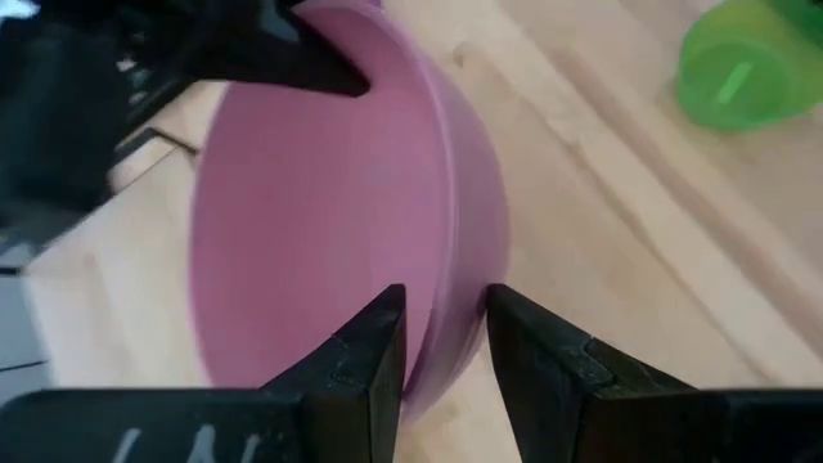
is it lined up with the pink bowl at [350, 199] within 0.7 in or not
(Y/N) N
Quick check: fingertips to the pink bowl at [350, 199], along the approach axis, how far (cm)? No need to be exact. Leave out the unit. 10
